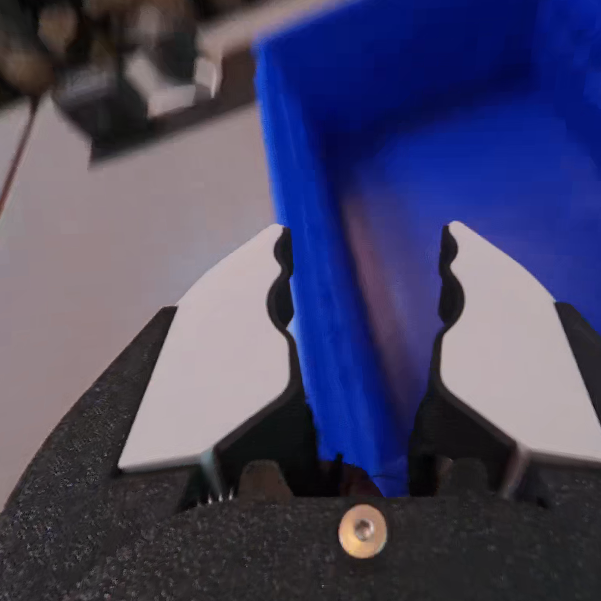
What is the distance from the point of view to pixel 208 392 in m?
0.078

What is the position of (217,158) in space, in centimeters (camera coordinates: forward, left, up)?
(39.9, 7.9, 14.3)

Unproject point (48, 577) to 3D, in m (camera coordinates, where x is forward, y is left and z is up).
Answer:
(0.060, 0.030, -0.033)

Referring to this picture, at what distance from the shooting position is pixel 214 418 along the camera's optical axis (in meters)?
0.074

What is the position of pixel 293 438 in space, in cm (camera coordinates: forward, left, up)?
(8.2, 0.0, -2.6)

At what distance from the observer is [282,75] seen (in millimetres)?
288

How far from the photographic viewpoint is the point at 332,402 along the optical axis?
177 millimetres

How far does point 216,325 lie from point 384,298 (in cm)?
19.2

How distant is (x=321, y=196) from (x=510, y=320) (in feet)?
0.700

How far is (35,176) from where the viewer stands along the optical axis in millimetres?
504

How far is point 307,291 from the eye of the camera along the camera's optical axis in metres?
0.193

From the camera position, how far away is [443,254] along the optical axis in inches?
4.46

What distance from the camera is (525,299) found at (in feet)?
0.282

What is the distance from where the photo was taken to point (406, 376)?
0.243 metres
